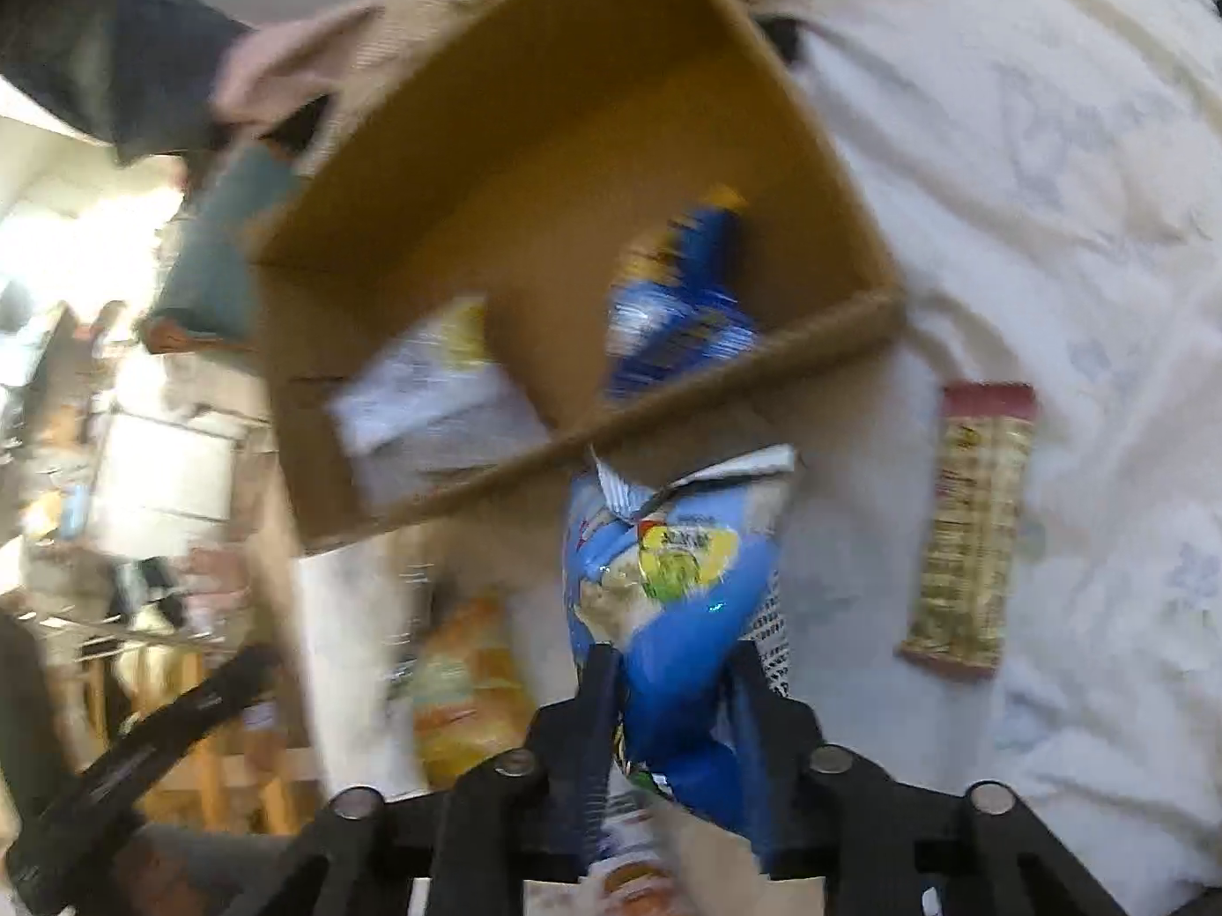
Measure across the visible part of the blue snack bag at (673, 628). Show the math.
True span ≈ 7.6 cm
Edge pixels: (666, 796), (680, 481)
Span in the image = √((680 − 666)² + (796 − 481)²) = 315 px
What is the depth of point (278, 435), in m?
0.230
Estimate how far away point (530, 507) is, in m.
0.269
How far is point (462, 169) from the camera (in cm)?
23.8
